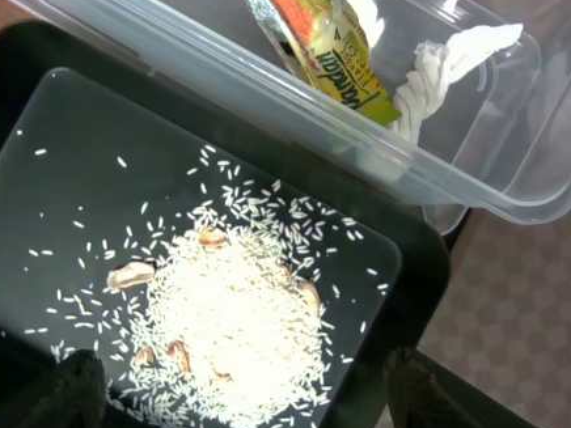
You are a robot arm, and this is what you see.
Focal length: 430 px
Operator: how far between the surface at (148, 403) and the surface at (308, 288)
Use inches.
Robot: Roughly 4.6 inches.
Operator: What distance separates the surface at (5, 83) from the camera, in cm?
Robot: About 22.5 centimeters from the camera.
